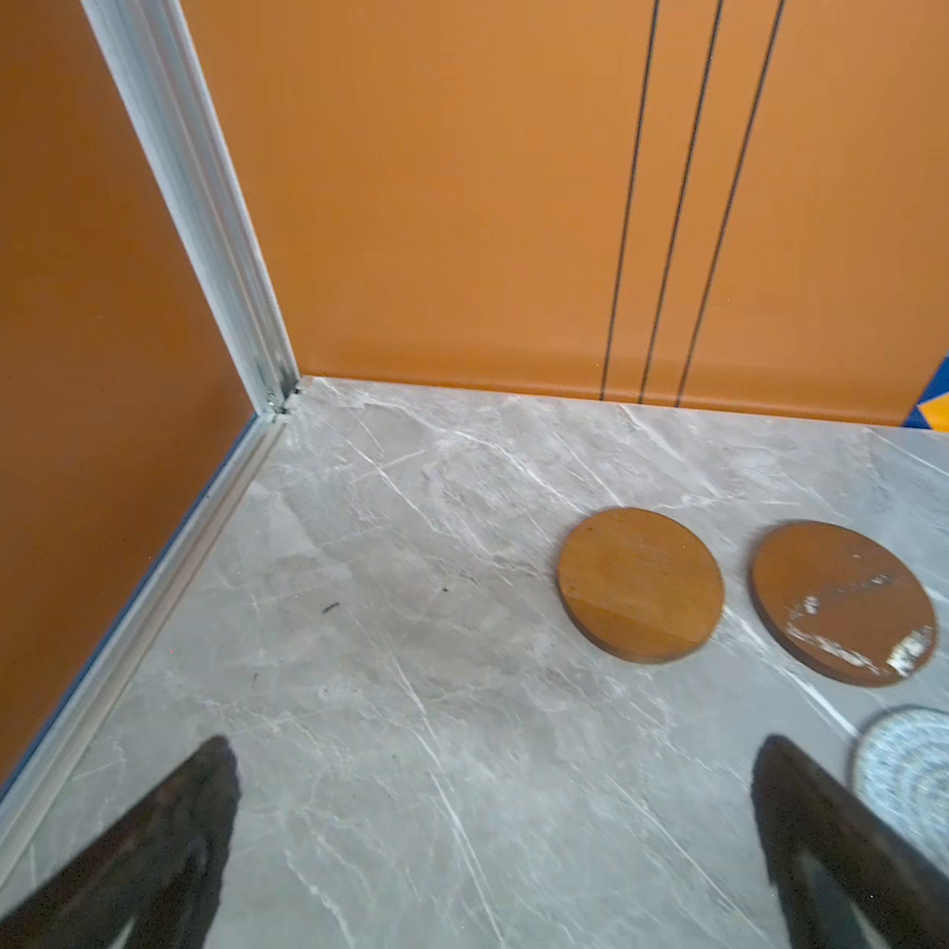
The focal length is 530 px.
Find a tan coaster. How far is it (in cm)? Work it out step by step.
Position in the image: (640, 578)
Endpoints: (563, 547), (716, 623)
Apparent size = sqrt((716 - 563)^2 + (623 - 547)^2) = 171 px
Real size: about 10.7 cm
Depth = focal length * real size / apparent size = 530 * 10.7 / 171 = 33.2 cm
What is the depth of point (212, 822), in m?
0.09
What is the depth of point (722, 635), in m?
0.34
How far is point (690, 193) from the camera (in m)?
0.39
